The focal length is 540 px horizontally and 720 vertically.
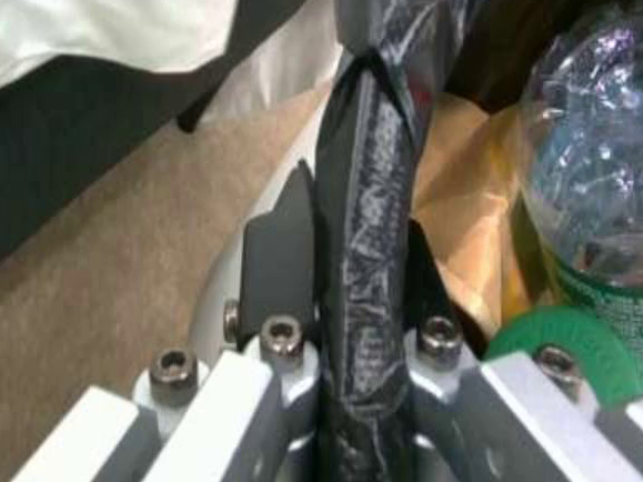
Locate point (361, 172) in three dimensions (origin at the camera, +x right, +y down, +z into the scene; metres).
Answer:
(0.007, -0.009, 0.092)

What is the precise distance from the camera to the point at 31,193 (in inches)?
10.82

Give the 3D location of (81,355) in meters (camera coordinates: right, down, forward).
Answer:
(-0.234, 0.084, 0.511)

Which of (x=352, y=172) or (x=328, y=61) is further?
(x=328, y=61)

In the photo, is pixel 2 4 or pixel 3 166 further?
pixel 3 166

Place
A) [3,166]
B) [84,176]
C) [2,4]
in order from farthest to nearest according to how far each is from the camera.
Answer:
[84,176]
[3,166]
[2,4]

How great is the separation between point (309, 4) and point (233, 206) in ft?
0.716

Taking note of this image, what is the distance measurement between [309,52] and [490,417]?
522 millimetres

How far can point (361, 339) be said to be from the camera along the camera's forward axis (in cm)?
8.9

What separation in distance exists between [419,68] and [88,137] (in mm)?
253

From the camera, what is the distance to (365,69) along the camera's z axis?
3.70 inches

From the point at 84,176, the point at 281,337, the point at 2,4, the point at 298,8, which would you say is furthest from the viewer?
the point at 298,8

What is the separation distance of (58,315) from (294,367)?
48.5 centimetres

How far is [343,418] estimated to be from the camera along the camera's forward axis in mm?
88

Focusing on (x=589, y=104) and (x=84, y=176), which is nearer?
(x=589, y=104)

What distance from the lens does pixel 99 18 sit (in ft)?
0.570

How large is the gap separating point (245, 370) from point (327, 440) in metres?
0.017

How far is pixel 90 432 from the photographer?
7.5 centimetres

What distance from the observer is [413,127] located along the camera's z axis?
95mm

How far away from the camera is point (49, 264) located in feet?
1.679

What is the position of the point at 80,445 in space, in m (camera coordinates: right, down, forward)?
(-0.034, 0.021, 0.073)

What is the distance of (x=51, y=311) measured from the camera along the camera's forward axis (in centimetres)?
50.4

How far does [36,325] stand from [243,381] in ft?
1.589
